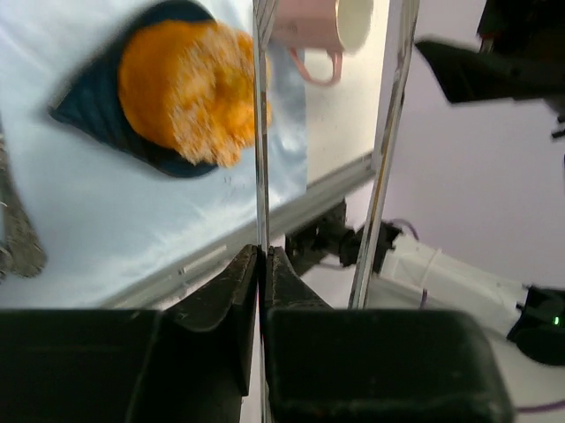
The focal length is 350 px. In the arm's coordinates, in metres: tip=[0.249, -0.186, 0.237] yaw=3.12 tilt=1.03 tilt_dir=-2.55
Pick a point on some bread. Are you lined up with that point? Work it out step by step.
Bread: at (190, 84)
Going straight down, the gripper lands at: (47, 175)
Gap right in the image ≈ 0.091 m
Gap up in the image ≈ 0.067 m
Image right, in the arm's axes = (cos(yaw), sin(yaw)) = (cos(3.12), sin(3.12)) = (-1.000, 0.022)
Image up, in the arm's axes = (-sin(yaw), cos(yaw)) = (-0.022, -1.000)
Move = gap right × image right + gap up × image up = 0.091 × (-1.000, 0.022) + 0.067 × (-0.022, -1.000) = (-0.092, -0.065) m
New position = tip + move = (0.249, -0.186) + (-0.092, -0.065) = (0.157, -0.251) m
Distance to move = √((-0.092)² + (-0.065)²) = 0.113 m
Lined up (within 0.02 m)? 0.113 ≥ 0.02, so no
